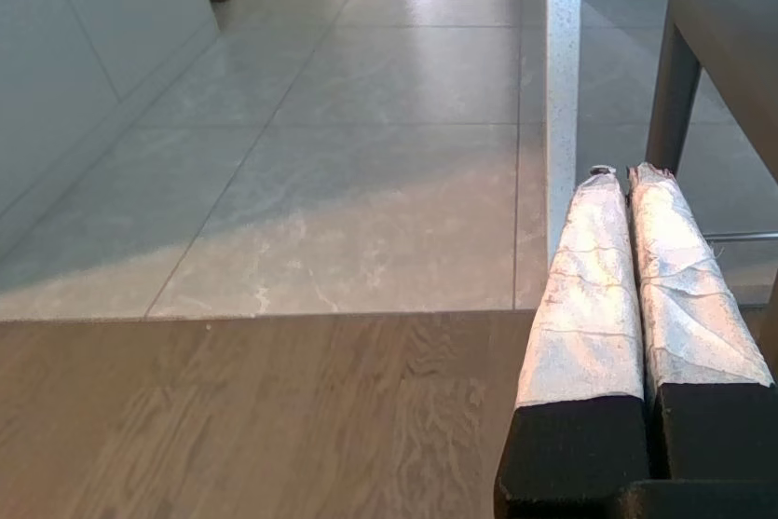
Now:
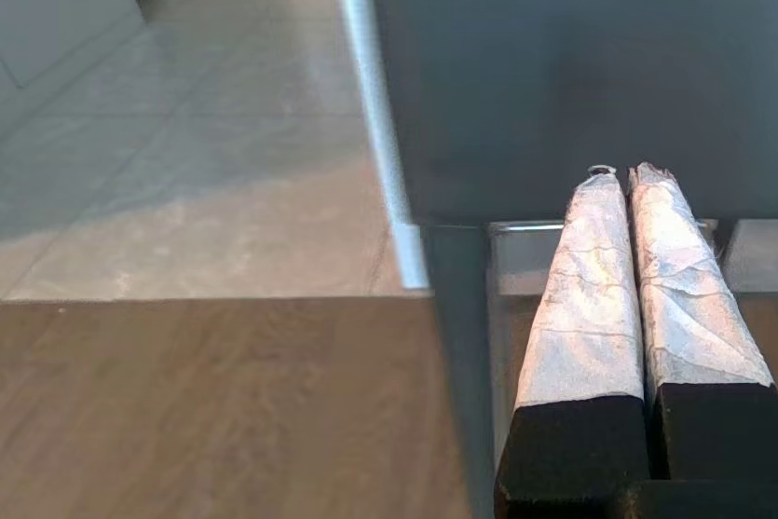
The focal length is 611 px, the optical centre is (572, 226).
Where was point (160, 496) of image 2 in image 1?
[354, 516]
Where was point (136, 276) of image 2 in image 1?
[274, 291]
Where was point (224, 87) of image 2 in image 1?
[314, 96]
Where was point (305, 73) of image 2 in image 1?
[391, 81]
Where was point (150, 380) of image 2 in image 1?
[314, 398]
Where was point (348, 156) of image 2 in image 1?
[456, 165]
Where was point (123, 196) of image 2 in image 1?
[240, 208]
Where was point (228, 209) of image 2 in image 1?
[350, 221]
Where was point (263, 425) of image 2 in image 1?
[439, 442]
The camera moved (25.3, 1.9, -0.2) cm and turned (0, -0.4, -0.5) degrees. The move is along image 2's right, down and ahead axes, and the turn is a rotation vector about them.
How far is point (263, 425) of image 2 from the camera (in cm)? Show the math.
Match in image 1: (439, 442)
Lens distortion: small
Corrected for the turn = (439, 442) rotated by (0, 0.4, 0.5) degrees = (442, 441)
Disparity in x = 442 - 263 = 179 px
Pixels from centre = 442 - 572 = -130 px
Depth = (focal length * move right - pixels from centre * move ahead) / disparity = (611 * 25.3 - (-130) * (-0.2)) / 179 = (15458.3 - 26) / 179 = 15432.3 / 179 = 86.2 cm
